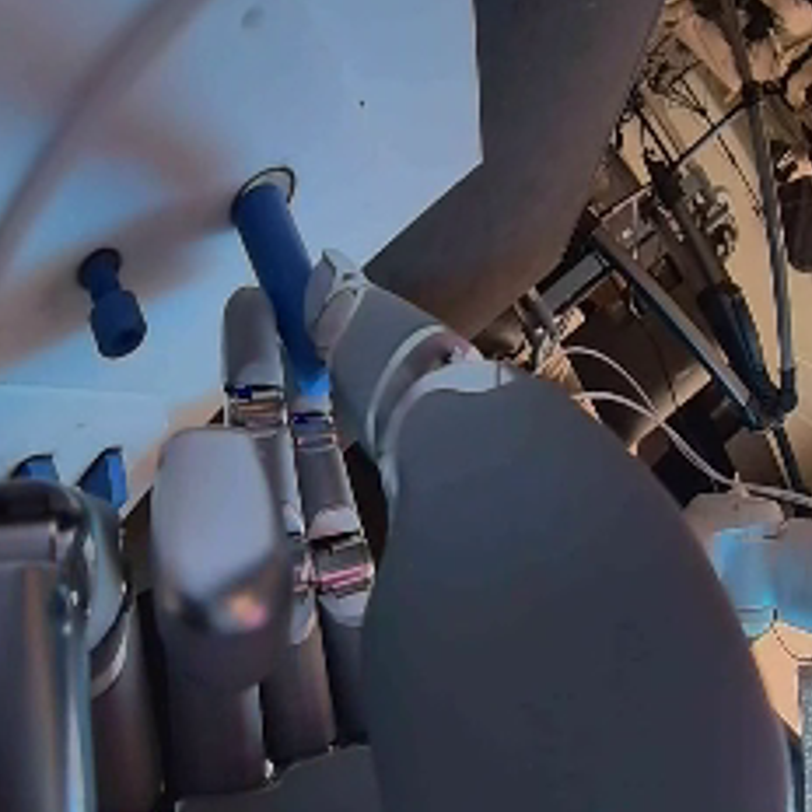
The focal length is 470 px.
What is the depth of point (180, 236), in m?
0.120
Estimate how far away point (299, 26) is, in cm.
9.3
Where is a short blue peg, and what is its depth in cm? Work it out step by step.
Pixel: (110, 302)
Edges: (94, 254), (127, 354)
Size in pixels = √((127 - 94)² + (354 - 254)²) = 105 px
Actual size ≈ 2.4 cm
Depth = focal length × actual size / size in pixels = 470 × 2.4 / 105 = 10.7 cm
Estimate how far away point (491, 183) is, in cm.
26.8
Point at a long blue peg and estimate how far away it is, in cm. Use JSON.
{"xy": [278, 278], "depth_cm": 12.6}
